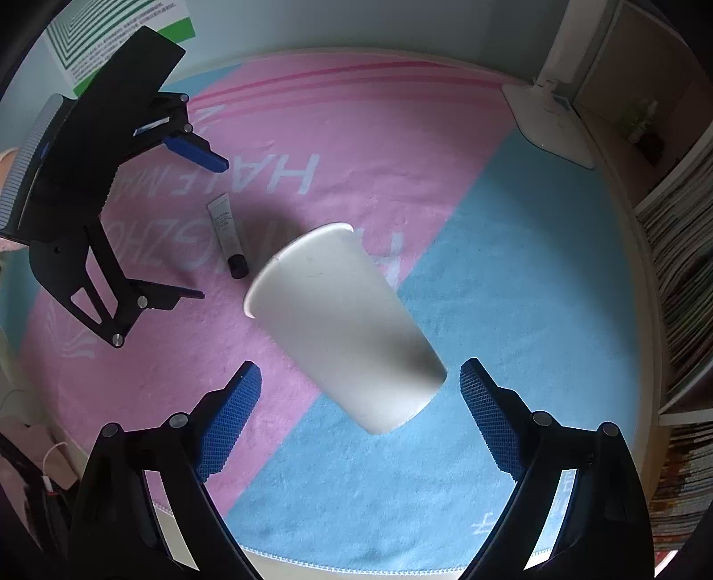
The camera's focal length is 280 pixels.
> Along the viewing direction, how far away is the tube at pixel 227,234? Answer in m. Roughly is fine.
about 0.18 m
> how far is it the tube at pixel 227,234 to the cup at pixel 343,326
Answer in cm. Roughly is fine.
about 13 cm
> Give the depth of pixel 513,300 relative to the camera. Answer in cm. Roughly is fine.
about 17 cm
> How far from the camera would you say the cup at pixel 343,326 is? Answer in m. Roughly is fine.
about 0.11 m
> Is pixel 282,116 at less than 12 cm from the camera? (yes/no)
no
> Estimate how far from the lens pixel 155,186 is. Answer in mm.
about 215 mm
